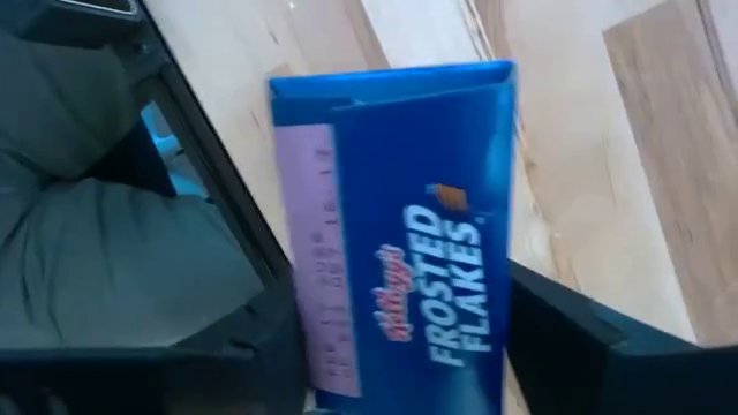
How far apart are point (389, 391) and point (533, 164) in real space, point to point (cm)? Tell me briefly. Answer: Between point (389, 391) and point (533, 164), the distance is 13.7 cm.
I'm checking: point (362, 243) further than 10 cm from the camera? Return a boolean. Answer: False
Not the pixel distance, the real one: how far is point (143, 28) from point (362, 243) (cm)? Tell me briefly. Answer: Point (143, 28) and point (362, 243) sit about 17.7 cm from each other.
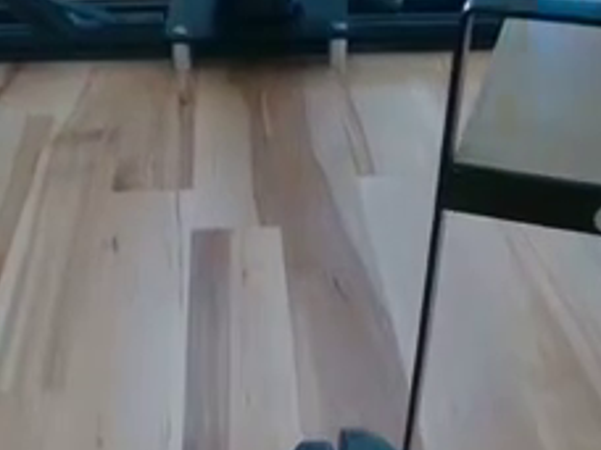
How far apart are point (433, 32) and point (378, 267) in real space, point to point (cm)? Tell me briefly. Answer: Between point (433, 32) and point (378, 267), the distance is 27.5 cm.
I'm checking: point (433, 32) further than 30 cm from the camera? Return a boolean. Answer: True
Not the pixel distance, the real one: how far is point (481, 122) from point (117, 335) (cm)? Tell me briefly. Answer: Point (481, 122) and point (117, 335) sit about 20.9 cm from each other.
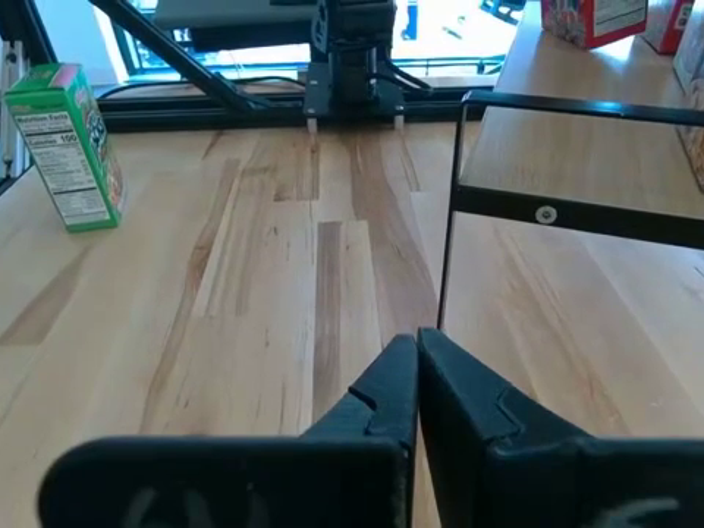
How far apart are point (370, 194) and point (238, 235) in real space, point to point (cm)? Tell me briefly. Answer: Between point (370, 194) and point (238, 235), the distance is 13.3 cm.
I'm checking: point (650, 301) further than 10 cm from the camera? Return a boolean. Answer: True
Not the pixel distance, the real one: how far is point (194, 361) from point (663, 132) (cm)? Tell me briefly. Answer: Point (194, 361) and point (663, 132) sit about 28.7 cm from each other.
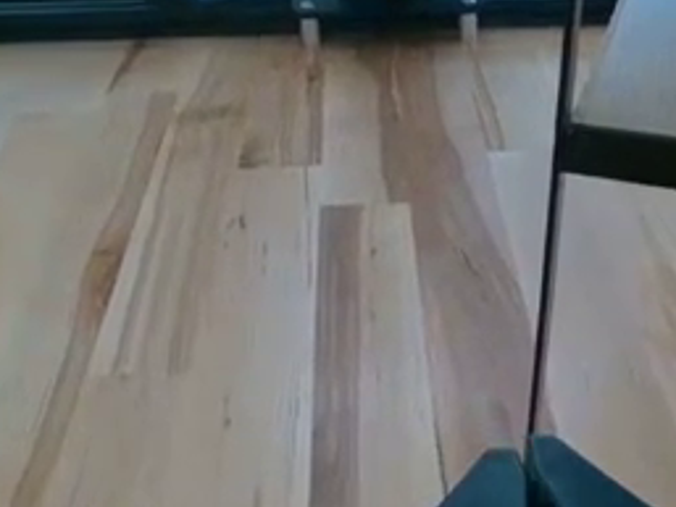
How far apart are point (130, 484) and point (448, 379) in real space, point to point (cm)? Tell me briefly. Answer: Between point (130, 484) and point (448, 379), the distance is 11.9 cm.
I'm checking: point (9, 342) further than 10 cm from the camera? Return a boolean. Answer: True
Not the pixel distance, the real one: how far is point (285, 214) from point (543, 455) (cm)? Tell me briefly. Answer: Point (285, 214) and point (543, 455) sit about 33.6 cm from each other.
